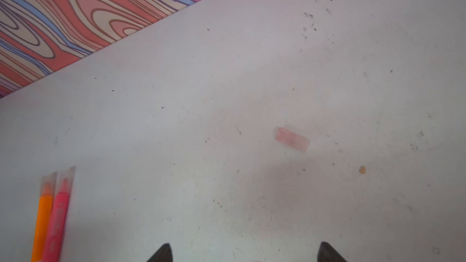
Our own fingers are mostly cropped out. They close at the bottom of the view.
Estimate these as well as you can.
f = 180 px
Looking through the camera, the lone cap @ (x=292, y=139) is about 8.8 inches away.
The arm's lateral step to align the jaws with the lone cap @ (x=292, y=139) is 2.2 inches right.
